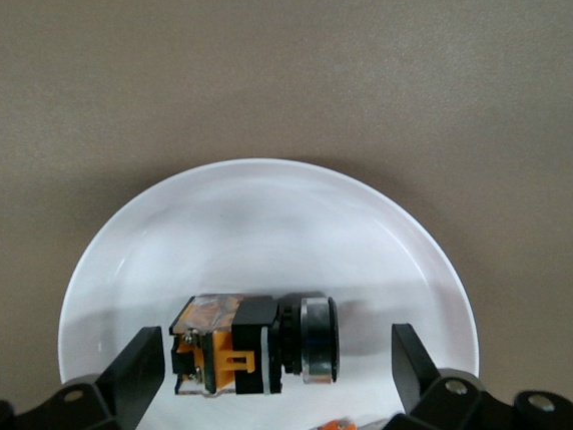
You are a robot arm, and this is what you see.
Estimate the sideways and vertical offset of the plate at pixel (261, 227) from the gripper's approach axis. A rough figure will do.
Shift 1cm to the left and 4cm up.
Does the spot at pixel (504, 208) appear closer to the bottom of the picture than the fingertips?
No.
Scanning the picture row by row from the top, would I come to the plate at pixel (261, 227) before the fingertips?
Yes.
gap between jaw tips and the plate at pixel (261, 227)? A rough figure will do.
I'd put it at 5cm.
